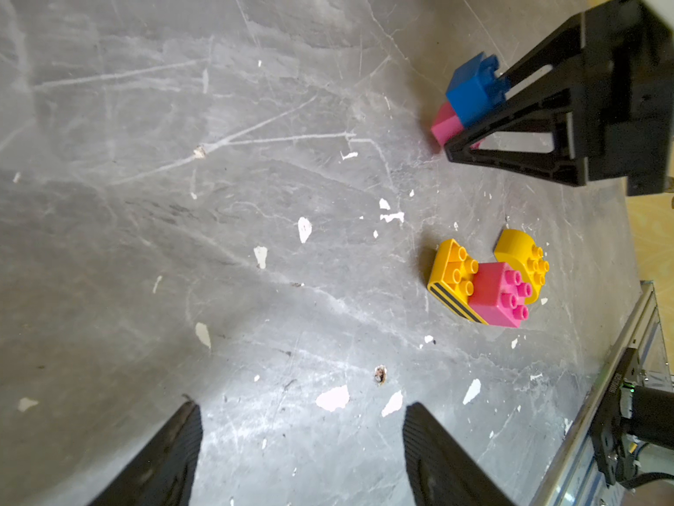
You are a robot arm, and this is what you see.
How far forward along the approach axis does the pink brick located at (444, 127) sit relative to the gripper's fingertips (meters)?
The pink brick located at (444, 127): 0.154m.
lateral offset of the blue brick located at (474, 88) from the gripper fingers (meters)?
About 0.106m right.
the move, not forward, that aims the claw at the pink brick located at (444, 127) (meters)?
Shift 0.101m right and 0.069m up.
Report the blue brick located at (474, 88)'s offset above or below the gripper's aim line in the gripper's own frame. [meters]
Offset is 0.091m up.
What forward advance puts the fingertips level with the blue brick located at (474, 88) (meters)?
0.136m or so.
